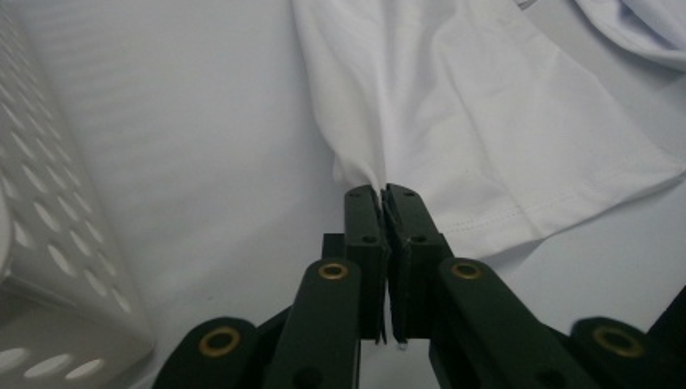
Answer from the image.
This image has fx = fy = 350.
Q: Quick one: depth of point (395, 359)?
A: Approximately 12.2 cm.
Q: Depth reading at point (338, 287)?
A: 6.8 cm or so.
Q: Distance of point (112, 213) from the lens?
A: 15.5 cm.
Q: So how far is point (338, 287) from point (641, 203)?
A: Somewhere around 16.7 cm.
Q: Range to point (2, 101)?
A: 11.4 cm.
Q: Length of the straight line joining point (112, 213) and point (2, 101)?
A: Around 5.7 cm, point to point.
